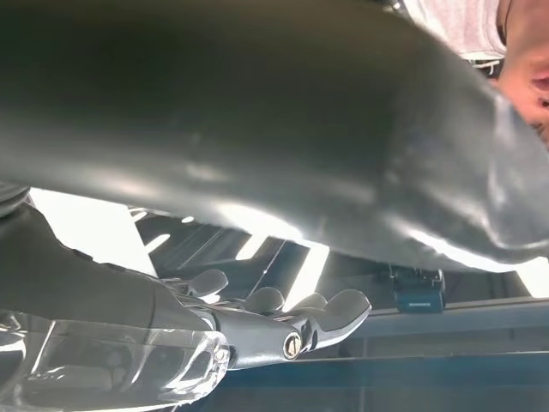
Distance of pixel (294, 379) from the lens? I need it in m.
2.285 m.
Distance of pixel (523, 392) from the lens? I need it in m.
1.801 m.
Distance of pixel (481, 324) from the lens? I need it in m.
2.185 m.
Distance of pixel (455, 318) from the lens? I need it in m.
2.231 m.
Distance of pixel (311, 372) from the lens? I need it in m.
2.237 m.
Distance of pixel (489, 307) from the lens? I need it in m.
2.159 m.
